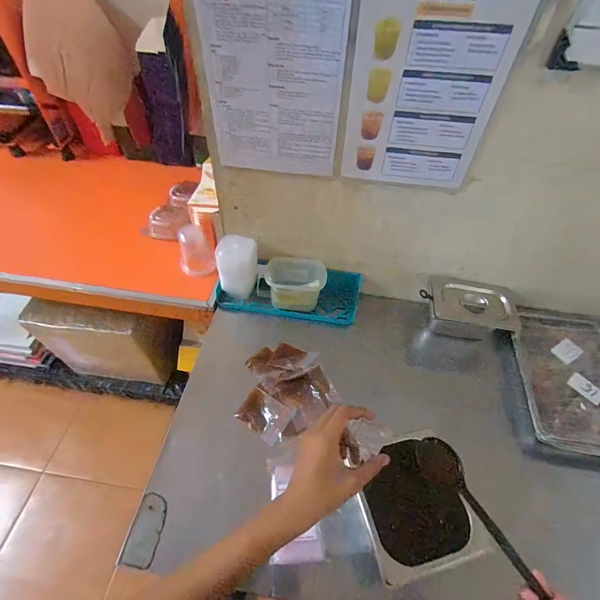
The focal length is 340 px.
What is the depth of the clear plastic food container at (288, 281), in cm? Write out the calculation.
Endpoints: (258, 278), (327, 278)
Real size ≈ 15.7 cm
Apparent size = 327 - 258 = 69 px
Depth = focal length * real size / apparent size = 340 * 15.7 / 69 = 77.4 cm
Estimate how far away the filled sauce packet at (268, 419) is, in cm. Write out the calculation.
Endpoints: (242, 404), (288, 437)
Real size ≈ 10.8 cm
Apparent size = sqrt((288 - 242)^2 + (437 - 404)^2) = 57 px
Depth = focal length * real size / apparent size = 340 * 10.8 / 57 = 64.4 cm
